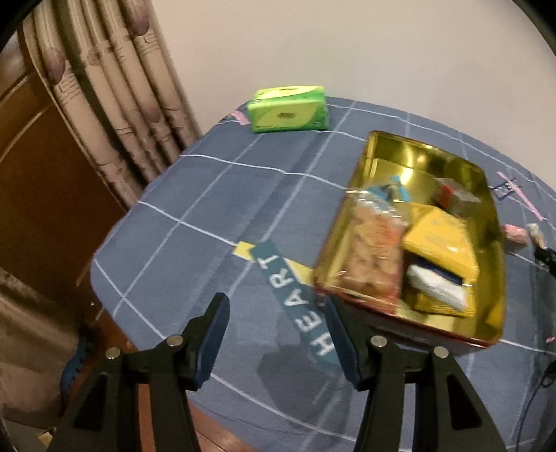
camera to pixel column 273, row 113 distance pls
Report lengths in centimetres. 34.5 cm
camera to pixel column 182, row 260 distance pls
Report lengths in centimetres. 23.5 cm
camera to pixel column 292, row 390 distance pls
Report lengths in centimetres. 14.0 cm
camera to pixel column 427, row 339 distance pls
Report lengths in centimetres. 12.4 cm
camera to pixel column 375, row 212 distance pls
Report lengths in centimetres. 16.7 cm
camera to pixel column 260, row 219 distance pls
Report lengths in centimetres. 25.3 cm
